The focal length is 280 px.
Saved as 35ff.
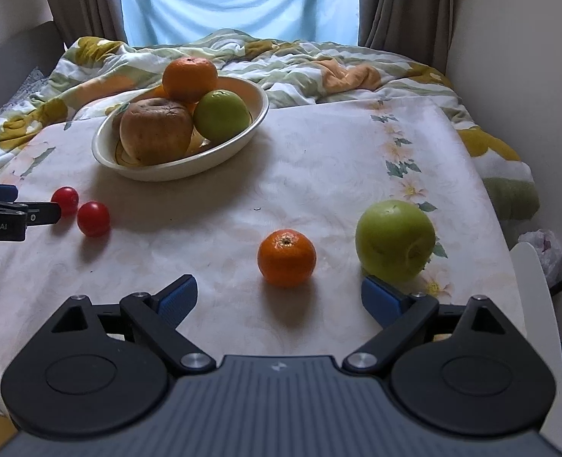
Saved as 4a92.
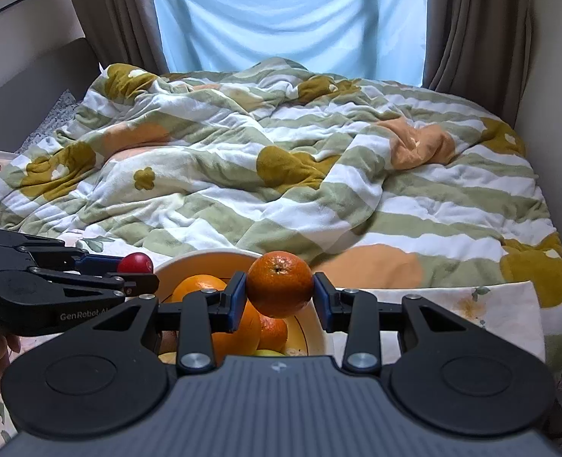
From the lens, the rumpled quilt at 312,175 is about 58.2cm away.
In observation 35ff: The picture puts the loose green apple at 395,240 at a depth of 15.4cm.
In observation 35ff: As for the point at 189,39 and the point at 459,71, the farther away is the point at 189,39.
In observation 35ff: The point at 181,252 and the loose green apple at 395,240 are 14.6cm apart.
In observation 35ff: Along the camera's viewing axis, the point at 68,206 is 21.4cm out.
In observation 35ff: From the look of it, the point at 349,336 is 16.0cm from the camera.
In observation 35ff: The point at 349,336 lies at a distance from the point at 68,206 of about 26.4cm.
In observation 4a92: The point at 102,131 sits 74.2cm from the camera.
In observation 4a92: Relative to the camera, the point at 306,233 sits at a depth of 46.2cm.
